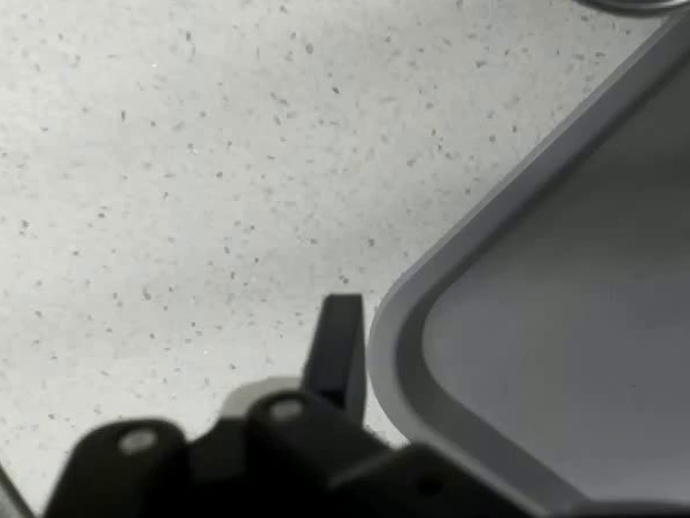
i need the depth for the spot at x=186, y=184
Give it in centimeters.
About 32.1 centimeters
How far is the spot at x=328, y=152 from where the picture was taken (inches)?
About 12.0 inches
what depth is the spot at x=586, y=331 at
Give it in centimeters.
About 32.2 centimeters
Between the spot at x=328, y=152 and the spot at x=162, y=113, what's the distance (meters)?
About 0.061 meters
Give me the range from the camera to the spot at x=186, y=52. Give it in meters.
About 0.295 meters
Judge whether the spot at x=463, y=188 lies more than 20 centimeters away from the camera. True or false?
True
